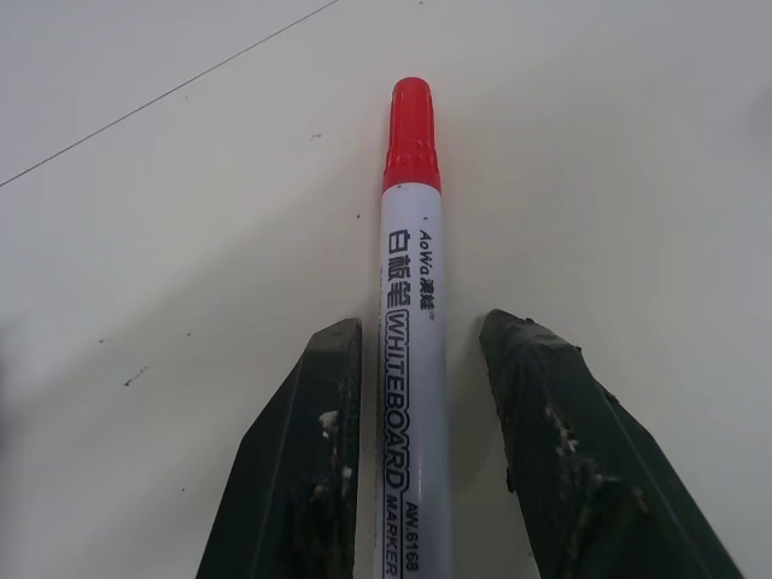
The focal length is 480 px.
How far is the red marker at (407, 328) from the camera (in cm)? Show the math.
Real size ≈ 1.3 cm
Opposite edges: (379, 328), (444, 328)
Size in pixels = 444 − 379 = 65 px
Distance from the camera = focal length × real size / size in pixels = 480 × 1.3 / 65 = 9.6 cm
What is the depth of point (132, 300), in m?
0.12
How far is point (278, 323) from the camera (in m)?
0.11
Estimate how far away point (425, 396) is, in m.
0.09
